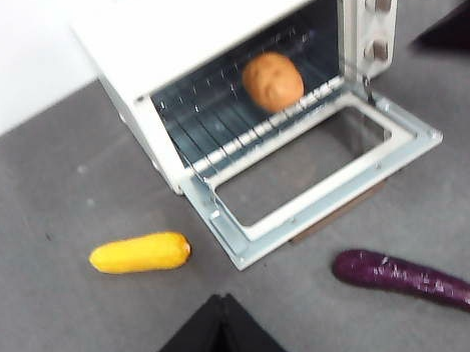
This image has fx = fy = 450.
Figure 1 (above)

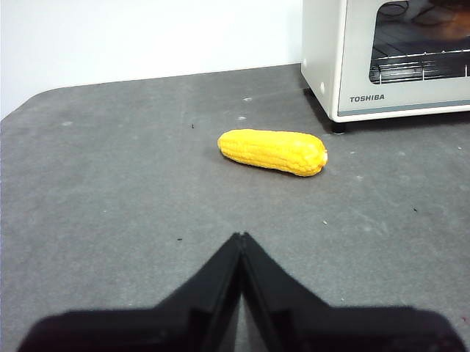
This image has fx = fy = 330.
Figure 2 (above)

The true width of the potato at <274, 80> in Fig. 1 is 6.7 centimetres.
